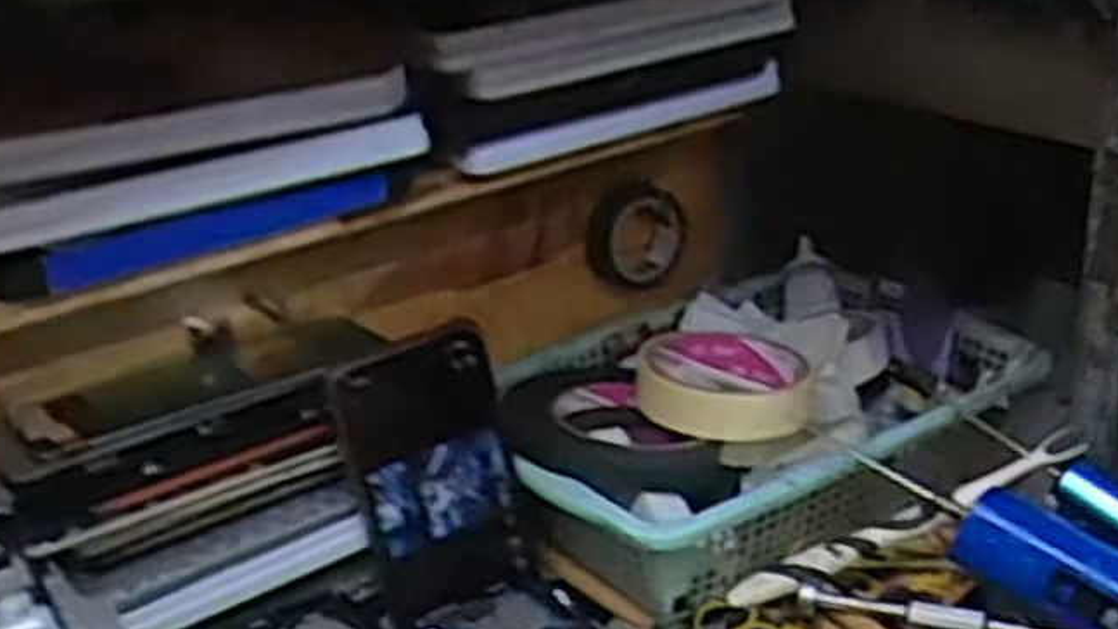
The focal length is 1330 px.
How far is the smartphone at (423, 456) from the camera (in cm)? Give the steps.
Edges: (398, 344), (471, 598)
Real size across the line of sight ≈ 11.9 cm
Size in pixels = √((471 - 398)² + (598 - 344)²) = 264 px
Depth = focal length × real size / size in pixels = 1330 × 11.9 / 264 = 60.0 cm
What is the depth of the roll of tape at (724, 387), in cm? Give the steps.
Edges: (635, 381), (813, 395)
Real size across the line of sight ≈ 9.1 cm
Size in pixels = √((813 - 635)² + (395 - 381)²) = 179 px
Depth = focal length × real size / size in pixels = 1330 × 9.1 / 179 = 67.6 cm
